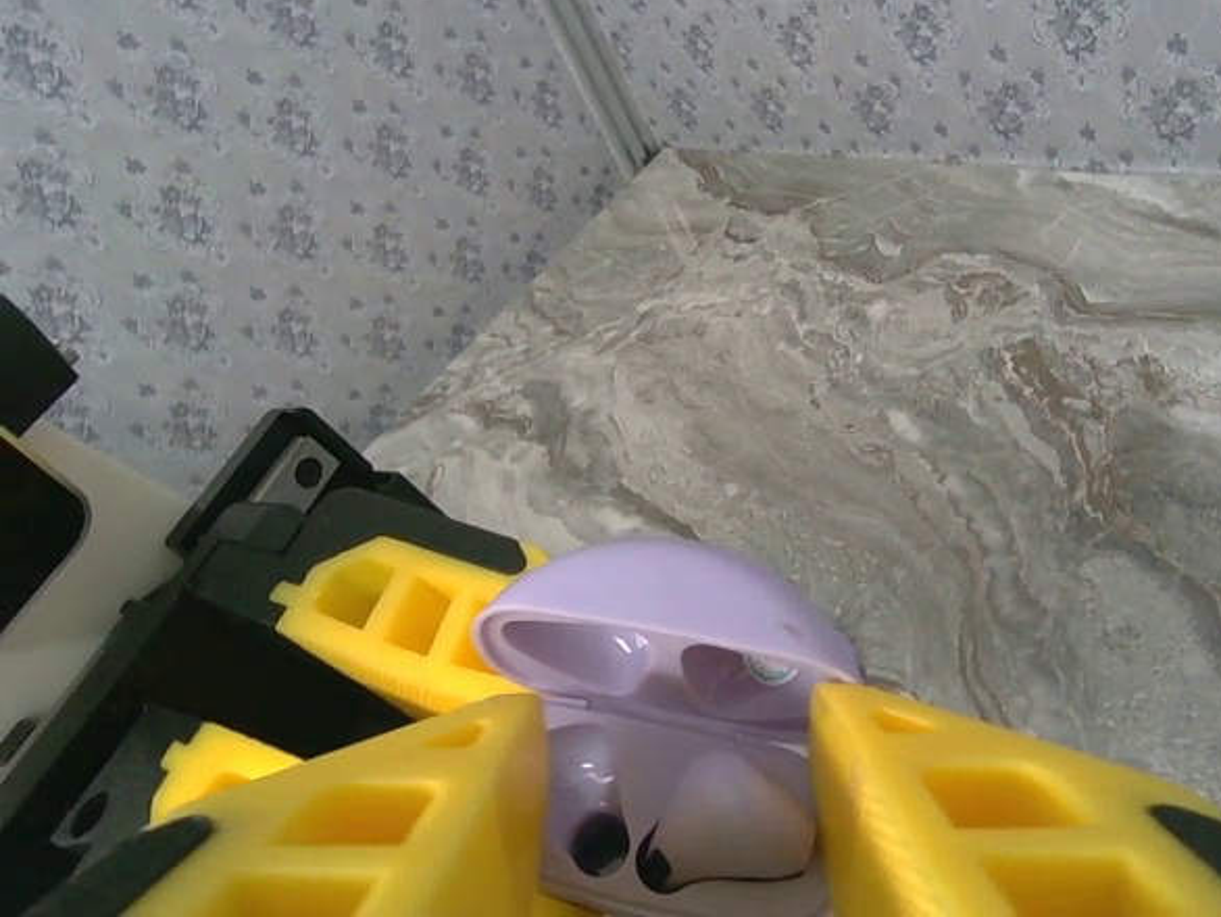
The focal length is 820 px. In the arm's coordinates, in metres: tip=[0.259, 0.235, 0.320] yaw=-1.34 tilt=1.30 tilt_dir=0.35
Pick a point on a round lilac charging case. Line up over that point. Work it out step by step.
Round lilac charging case: pixel (669, 651)
Spot straight below the gripper: (686, 734)
Error right in the picture: about 0.002 m
Error up in the picture: about 0.006 m
Picture right, in the arm's axes = (cos(yaw), sin(yaw)) = (cos(-1.34), sin(-1.34)) = (0.229, -0.973)
Picture up, in the arm's axes = (-sin(yaw), cos(yaw)) = (0.973, 0.229)
Move = error right * picture right + error up * picture up = 0.002 * (0.229, -0.973) + 0.006 * (0.973, 0.229) = (0.006, -0.001) m
New position = tip + move = (0.259, 0.235) + (0.006, -0.001) = (0.265, 0.234) m
Distance to move = sqrt(0.006^2 + (-0.001)^2) = 0.006 m
Lined up to begin with (within 0.02 m)? 0.006 < 0.02, so yes
